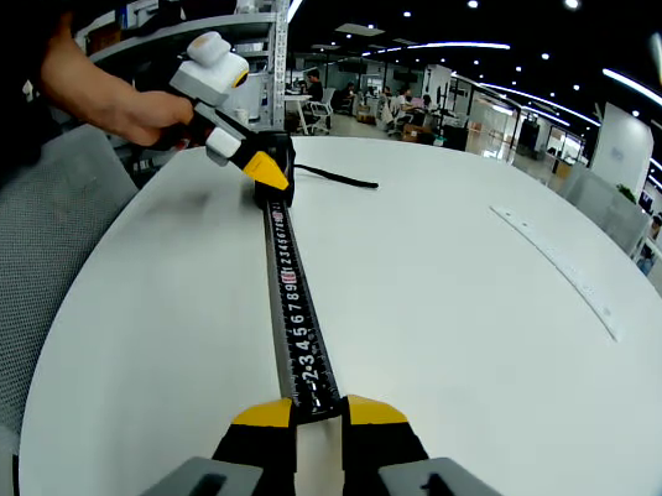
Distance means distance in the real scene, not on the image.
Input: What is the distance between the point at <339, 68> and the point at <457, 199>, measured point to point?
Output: Roughly 636 cm.
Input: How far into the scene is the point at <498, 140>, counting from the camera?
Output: About 446 cm from the camera.
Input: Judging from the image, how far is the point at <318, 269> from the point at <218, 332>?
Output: I'd say 10 cm.
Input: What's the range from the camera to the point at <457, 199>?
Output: The camera is 39 cm from the point at <457, 199>.
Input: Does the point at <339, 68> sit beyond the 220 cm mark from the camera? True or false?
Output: true
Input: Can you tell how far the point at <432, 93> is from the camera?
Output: Looks like 485 cm.
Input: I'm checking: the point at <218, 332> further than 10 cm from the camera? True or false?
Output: true
